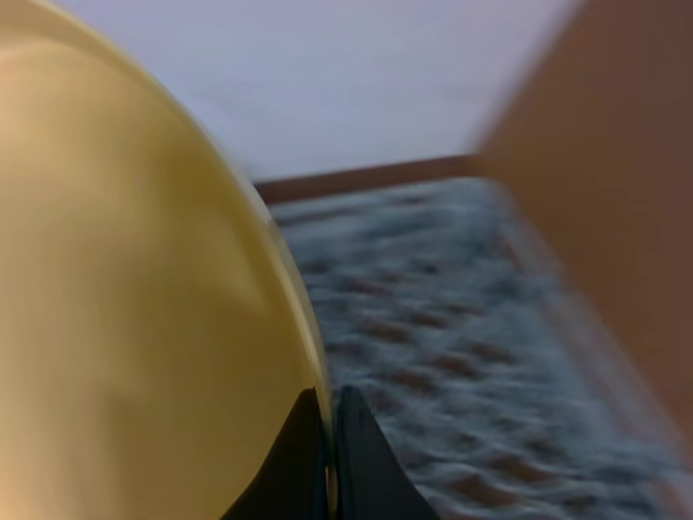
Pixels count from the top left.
In this photo, does point (439, 499) lie less than 30 inches from the point the shot was taken from? (yes/no)
=> yes
Compute the norm of the vector from point (97, 318) to point (559, 200). (in inches)
=> 23.9
Depth order question: does point (97, 318) come after point (617, 91) going away from the camera? (yes/no)
=> no
Tell me the distance from the viewpoint to point (399, 389). (in inches)
=> 18.8
